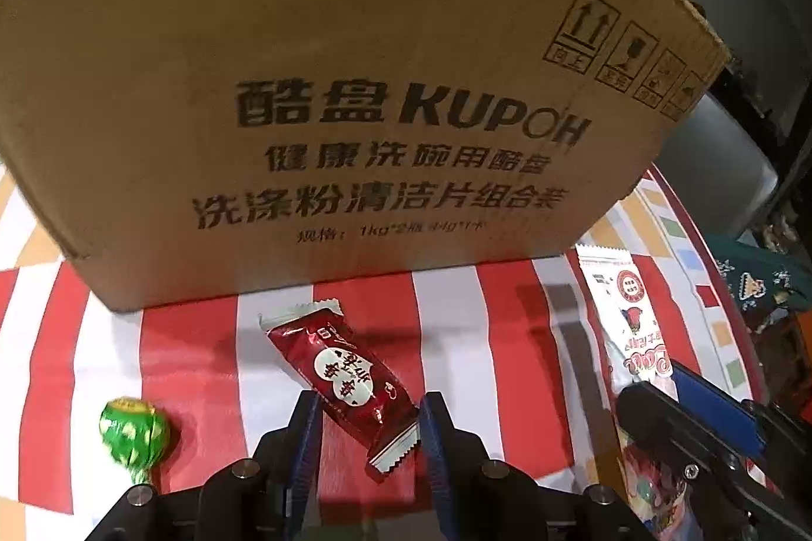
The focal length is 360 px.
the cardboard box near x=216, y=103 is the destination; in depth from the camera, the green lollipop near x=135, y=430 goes closer
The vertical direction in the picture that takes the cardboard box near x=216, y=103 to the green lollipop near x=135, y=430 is down.
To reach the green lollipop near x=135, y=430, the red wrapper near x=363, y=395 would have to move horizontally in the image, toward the left.
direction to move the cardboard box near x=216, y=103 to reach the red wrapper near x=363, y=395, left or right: right
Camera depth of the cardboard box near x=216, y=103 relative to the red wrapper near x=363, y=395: closer.
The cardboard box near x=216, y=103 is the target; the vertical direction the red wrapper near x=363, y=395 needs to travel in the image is up.
